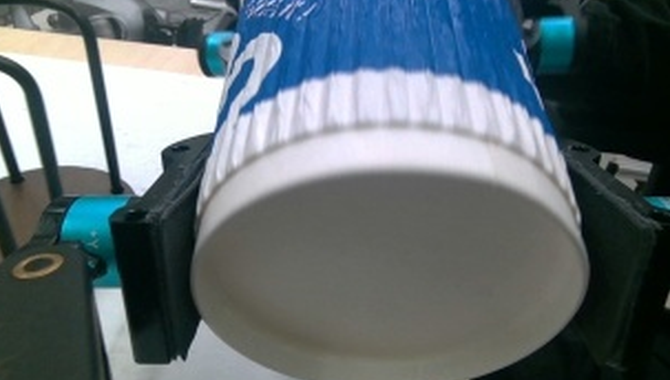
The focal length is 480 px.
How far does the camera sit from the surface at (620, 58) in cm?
It's roughly 30.2 centimetres from the lens.

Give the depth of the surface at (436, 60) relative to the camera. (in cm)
Estimated at 7.1 centimetres.

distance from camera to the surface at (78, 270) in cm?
Its depth is about 6.5 centimetres.

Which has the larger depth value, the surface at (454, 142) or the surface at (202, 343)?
The surface at (202, 343) lies farther out.

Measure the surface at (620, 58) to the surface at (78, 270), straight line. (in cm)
Looks like 33.5 centimetres.

